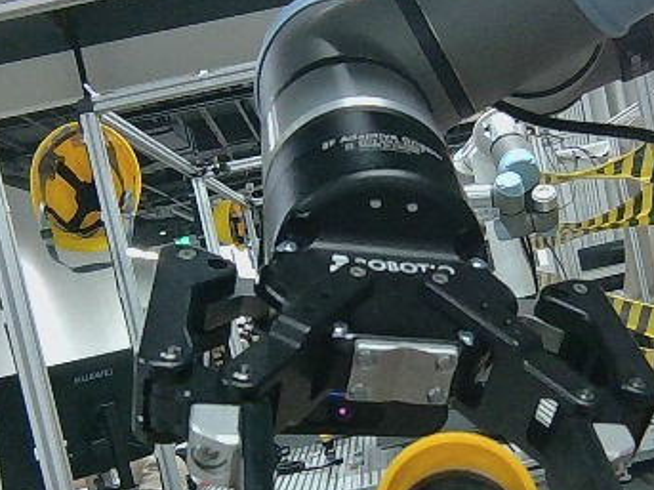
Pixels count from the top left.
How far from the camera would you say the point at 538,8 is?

376 mm.

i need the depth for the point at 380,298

257 mm.

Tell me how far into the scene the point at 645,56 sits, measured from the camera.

493 mm.

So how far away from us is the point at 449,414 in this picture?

271 mm.

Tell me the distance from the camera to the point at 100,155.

1936 mm.

